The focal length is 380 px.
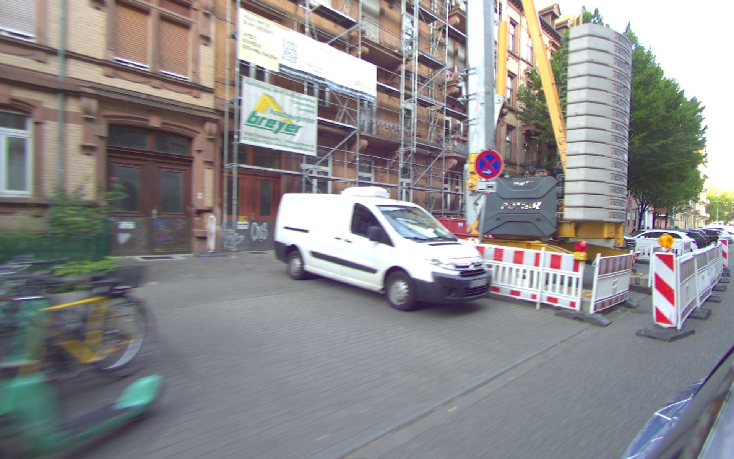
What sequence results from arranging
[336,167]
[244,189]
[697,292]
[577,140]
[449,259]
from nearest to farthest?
[449,259] → [697,292] → [577,140] → [244,189] → [336,167]

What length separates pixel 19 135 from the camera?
9.22 m

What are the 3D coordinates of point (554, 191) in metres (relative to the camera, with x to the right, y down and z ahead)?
(4.55, -0.76, 8.98)

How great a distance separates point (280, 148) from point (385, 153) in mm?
6242

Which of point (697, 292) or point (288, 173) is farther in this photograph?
point (288, 173)

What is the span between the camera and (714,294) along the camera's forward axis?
27.0 ft

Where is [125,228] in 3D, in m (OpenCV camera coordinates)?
(-6.71, 0.11, 10.75)

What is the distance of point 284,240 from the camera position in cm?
893

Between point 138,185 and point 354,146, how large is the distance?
26.0 ft

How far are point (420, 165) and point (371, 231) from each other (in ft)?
43.8

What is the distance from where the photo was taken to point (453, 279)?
586 centimetres

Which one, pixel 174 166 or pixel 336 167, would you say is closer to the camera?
pixel 174 166

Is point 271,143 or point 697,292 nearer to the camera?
point 697,292

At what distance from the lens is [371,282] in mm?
6872

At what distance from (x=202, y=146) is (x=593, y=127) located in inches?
415

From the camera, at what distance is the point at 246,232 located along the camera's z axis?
13.3 meters

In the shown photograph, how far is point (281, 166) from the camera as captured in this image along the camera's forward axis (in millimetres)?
14096

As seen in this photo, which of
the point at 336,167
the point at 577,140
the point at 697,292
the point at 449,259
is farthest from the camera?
the point at 336,167

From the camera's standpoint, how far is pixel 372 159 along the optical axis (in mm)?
17298

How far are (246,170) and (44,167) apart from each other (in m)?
5.44

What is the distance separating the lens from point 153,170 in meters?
11.2

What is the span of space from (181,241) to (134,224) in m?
1.36

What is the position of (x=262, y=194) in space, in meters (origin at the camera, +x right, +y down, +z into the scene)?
(-3.58, -1.05, 13.72)
